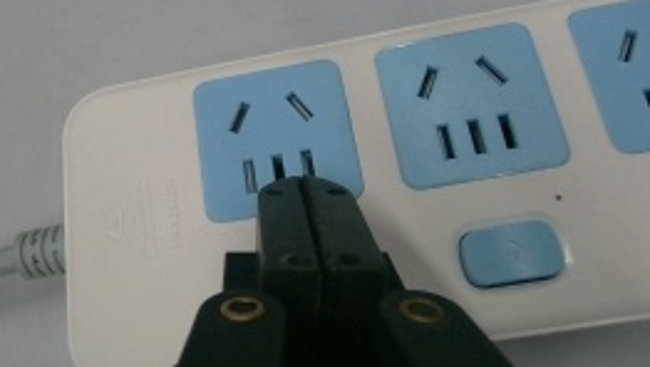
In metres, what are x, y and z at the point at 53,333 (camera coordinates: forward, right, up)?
(0.136, -0.073, -0.040)

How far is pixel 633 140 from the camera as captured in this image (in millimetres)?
118

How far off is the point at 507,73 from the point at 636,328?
2.64 inches

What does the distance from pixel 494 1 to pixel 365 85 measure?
6.3cm

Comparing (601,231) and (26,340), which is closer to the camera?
(601,231)

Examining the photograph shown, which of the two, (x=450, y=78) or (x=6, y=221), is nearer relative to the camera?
(x=450, y=78)

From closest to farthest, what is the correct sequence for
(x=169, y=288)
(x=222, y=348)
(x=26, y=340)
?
(x=222, y=348) < (x=169, y=288) < (x=26, y=340)

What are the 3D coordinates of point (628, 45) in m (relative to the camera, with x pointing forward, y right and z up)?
(0.125, 0.064, 0.029)

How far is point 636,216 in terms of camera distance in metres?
0.11

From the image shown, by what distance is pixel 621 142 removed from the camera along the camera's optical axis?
118 millimetres

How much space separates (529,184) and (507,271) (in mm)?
19

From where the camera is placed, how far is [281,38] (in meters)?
0.16

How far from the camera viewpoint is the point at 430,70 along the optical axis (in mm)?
124

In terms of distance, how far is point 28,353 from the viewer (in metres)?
0.13

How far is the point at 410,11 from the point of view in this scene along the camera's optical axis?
0.16 metres

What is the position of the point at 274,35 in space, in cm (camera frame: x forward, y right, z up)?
(16.1, -1.6, 4.4)

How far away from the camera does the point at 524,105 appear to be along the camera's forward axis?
0.12m

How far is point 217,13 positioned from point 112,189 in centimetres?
7.3

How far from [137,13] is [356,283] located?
0.427ft

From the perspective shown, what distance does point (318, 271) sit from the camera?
73 millimetres

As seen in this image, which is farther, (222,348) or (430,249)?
(430,249)

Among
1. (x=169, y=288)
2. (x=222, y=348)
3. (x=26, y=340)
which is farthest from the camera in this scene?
(x=26, y=340)

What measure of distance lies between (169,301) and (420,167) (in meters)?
0.06
